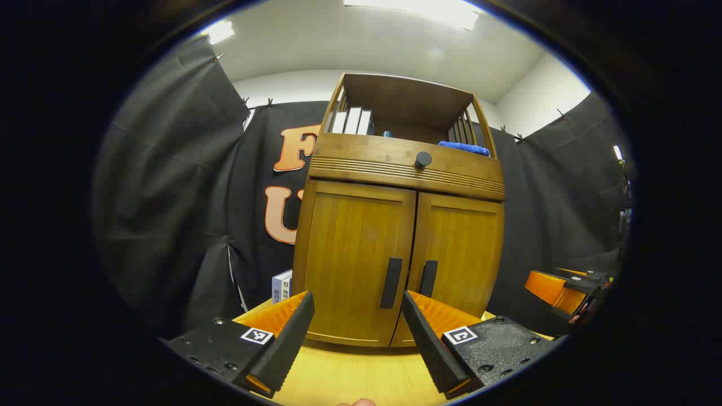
The wooden shoe cabinet at (403, 169) is at a depth of 43.5 cm.
The camera depth at the surface at (352, 335) is 36.9 cm.
From the lens, the dark vertical handle at (391, 282) is about 36.8 cm away.
In this image, the depth of the round black knob at (423, 159) is roughly 39.8 cm.
Of the small box at (278, 286) and the surface at (455, 108), the shallower in depth is the small box at (278, 286).
In the real scene, the small box at (278, 286) and the dark vertical handle at (391, 282) are separated by 38.9 cm, point to point.
Out of the blue cloth at (465, 148) and the surface at (365, 92), closest to the camera is the blue cloth at (465, 148).
The depth of the surface at (227, 112) is 71.3 cm.
